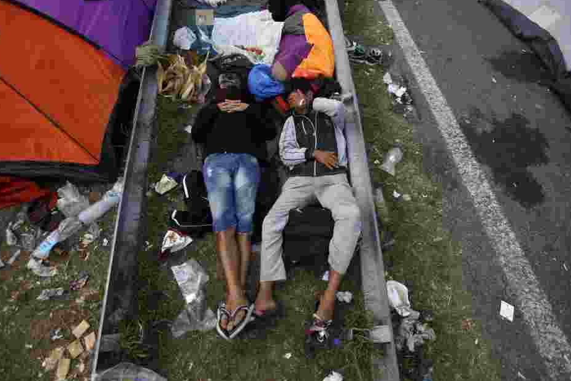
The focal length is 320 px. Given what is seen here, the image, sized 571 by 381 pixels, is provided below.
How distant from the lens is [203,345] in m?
3.06

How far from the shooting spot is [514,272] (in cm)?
360

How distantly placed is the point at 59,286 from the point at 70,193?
112 centimetres

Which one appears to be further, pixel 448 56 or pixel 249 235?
pixel 448 56

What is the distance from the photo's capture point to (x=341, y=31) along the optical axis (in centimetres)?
502

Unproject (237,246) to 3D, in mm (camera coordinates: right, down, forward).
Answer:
(-523, 605, 3469)

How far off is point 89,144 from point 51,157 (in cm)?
42

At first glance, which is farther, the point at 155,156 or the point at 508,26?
the point at 508,26

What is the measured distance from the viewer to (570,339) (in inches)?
128

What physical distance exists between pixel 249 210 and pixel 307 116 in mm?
1398

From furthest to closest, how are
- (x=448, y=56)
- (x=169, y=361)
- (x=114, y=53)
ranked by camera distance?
(x=448, y=56) > (x=114, y=53) > (x=169, y=361)

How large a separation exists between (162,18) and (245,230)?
3909 mm

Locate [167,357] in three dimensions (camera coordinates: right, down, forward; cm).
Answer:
(-110, 155, 300)

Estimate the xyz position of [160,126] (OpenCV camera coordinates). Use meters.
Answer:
(-1.73, -0.88, 4.42)

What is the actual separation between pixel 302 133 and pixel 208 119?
1149mm

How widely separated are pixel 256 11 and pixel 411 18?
3011 millimetres

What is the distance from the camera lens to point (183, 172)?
4.12 metres

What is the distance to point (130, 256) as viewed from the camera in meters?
3.36

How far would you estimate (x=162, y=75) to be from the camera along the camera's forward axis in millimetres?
4454

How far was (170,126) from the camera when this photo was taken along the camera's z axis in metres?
4.44

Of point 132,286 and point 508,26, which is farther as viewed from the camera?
point 508,26

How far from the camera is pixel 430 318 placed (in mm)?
3306

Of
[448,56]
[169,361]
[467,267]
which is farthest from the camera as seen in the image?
[448,56]
